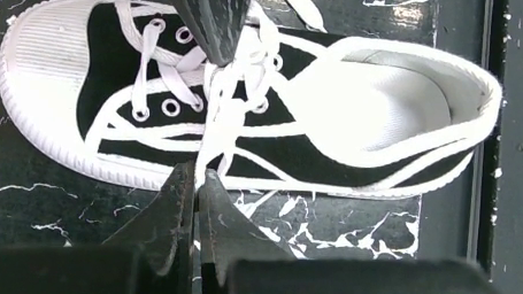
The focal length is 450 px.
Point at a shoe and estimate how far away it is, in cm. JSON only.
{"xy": [110, 89], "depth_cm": 21.9}
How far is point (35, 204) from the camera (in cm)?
24.9
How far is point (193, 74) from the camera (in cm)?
20.3
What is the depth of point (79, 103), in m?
0.218
